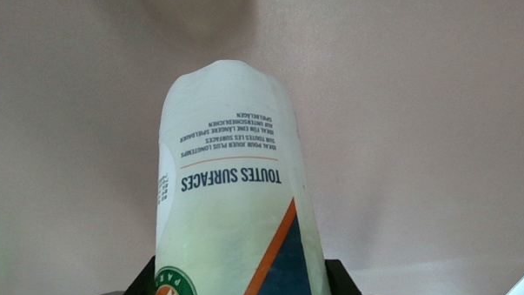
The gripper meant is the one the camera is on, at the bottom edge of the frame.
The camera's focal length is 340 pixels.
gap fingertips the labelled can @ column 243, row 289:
58 mm
